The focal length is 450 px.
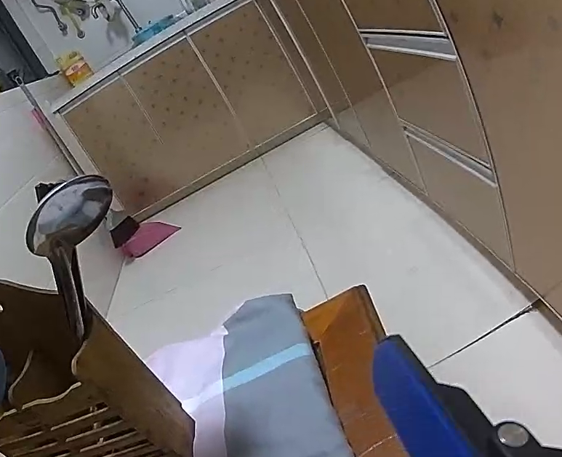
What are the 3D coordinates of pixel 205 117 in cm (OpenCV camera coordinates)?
(-36.9, -55.5, 217.3)

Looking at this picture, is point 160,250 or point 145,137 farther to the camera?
point 145,137

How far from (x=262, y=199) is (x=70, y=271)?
5.183 feet

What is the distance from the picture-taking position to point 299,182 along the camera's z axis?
1804mm

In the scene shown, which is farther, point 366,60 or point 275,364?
point 366,60

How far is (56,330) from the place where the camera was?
1.017ft

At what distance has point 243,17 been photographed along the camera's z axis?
1985 mm

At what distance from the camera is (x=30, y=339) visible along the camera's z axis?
31.2cm

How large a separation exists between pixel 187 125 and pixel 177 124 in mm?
48

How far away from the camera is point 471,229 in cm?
95.2

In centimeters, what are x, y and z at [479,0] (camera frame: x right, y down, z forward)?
(26.0, -27.3, 46.6)

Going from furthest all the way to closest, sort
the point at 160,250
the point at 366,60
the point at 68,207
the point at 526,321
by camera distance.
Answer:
the point at 160,250 → the point at 366,60 → the point at 526,321 → the point at 68,207

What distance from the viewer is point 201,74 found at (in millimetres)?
2073

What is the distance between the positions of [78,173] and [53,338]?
1772 mm

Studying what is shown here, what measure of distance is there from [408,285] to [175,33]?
162.8 cm

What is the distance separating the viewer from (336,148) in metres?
1.913

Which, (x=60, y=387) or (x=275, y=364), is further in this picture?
(x=275, y=364)

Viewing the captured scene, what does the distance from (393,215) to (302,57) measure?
0.848m

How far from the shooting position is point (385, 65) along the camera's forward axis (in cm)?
93.0

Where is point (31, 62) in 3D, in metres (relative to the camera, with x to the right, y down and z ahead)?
(-1.438, -0.992, 2.217)

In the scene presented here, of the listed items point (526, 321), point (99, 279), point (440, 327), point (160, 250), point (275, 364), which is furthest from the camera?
point (160, 250)

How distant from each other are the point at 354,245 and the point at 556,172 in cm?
78.7

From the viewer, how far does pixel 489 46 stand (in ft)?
1.671
